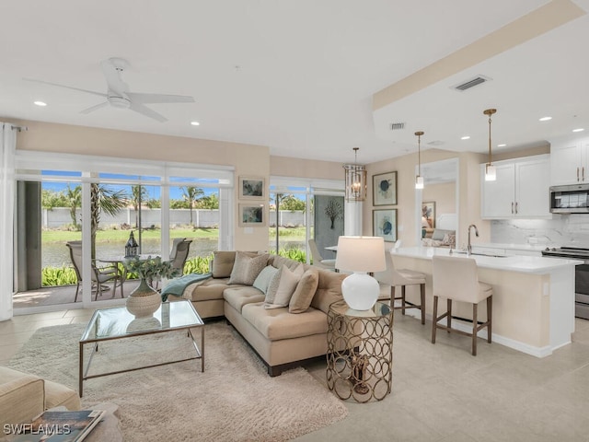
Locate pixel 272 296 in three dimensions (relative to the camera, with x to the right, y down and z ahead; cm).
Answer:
(-22, 78, 318)

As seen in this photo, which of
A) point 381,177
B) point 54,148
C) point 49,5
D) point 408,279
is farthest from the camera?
point 381,177

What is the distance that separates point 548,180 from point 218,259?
528cm

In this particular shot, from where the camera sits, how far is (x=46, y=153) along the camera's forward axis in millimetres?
4527

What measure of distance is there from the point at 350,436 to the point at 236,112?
3804 mm

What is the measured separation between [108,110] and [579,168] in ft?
22.0

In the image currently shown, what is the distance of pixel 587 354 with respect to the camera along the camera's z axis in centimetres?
307

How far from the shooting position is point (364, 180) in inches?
300

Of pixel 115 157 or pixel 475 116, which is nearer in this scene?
pixel 475 116

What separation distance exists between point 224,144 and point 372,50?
12.1 feet

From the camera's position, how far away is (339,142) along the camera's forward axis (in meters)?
5.75

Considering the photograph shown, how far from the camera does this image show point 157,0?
2037 mm

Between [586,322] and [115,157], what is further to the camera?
[115,157]

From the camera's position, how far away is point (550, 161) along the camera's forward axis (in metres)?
4.72

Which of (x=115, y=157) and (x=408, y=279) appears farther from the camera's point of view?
(x=115, y=157)

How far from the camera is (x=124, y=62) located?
2.79m

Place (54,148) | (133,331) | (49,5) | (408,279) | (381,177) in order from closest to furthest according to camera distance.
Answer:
(49,5) < (133,331) < (408,279) < (54,148) < (381,177)

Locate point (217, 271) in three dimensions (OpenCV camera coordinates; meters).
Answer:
(-1.15, 0.75, 4.56)

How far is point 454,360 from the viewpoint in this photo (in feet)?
9.66

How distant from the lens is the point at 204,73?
3059mm

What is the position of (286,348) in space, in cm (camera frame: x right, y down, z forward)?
(-7, 111, 266)

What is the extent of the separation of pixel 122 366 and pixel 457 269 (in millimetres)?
3409

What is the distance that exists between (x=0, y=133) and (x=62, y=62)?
235cm
